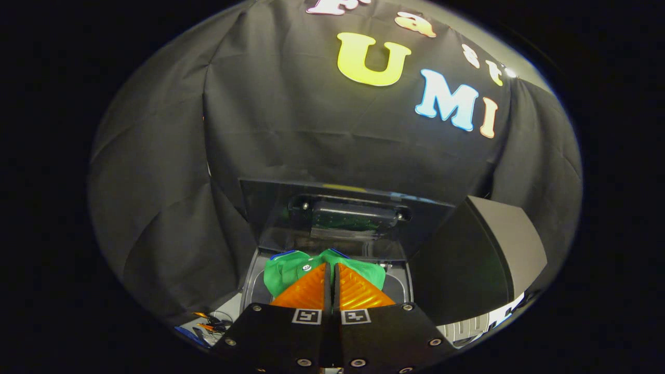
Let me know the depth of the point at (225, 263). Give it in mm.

652 millimetres

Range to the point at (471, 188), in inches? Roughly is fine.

35 inches

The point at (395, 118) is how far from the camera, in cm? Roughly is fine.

66 centimetres

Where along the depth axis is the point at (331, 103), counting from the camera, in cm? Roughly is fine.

59 centimetres

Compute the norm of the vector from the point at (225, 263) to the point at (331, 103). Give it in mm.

978 millimetres

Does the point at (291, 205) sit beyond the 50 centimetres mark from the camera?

no

